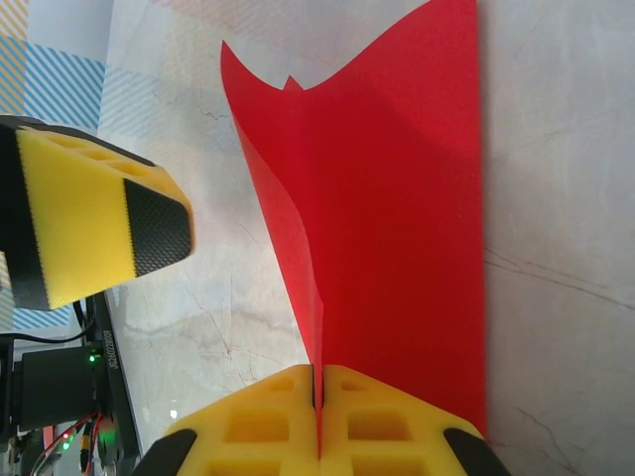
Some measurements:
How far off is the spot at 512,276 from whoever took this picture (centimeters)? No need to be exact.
About 7 cm.

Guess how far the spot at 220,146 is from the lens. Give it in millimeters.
I'd estimate 180 mm.

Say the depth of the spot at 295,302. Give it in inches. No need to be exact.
About 5 in.

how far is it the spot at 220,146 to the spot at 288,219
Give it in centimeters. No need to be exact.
roughly 7 cm

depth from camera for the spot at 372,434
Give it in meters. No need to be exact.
It's about 0.07 m away.

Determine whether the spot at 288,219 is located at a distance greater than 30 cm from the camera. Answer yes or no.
No.

